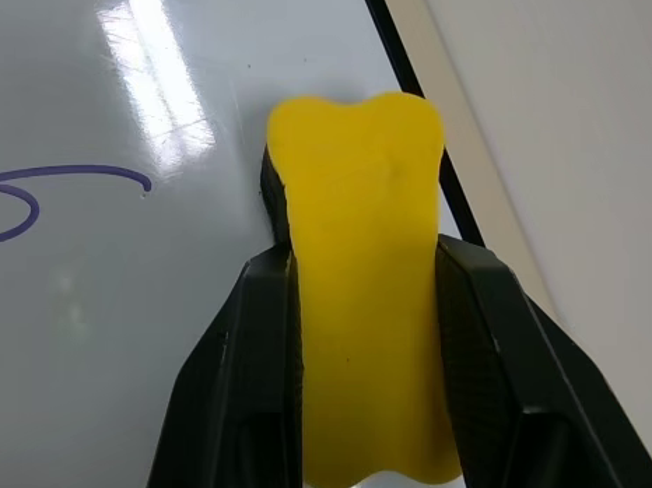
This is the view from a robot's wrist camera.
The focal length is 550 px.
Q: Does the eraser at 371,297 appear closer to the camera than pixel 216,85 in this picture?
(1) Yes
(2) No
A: 1
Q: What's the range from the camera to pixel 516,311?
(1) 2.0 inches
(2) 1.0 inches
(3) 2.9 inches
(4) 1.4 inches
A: 3
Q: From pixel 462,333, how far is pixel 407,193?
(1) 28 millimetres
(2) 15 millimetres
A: 1
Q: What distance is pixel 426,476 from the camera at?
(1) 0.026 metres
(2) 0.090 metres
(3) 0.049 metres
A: 2
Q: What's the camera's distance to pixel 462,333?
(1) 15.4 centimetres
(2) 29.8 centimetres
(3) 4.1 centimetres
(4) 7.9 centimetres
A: 4
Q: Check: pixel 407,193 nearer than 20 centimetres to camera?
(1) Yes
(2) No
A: 1
